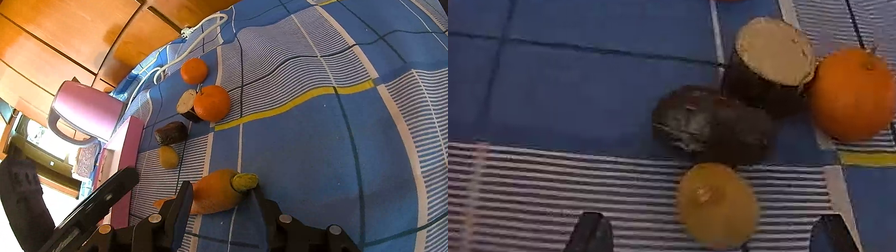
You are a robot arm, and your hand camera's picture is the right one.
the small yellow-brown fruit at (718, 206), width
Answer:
approximately 2.9 cm
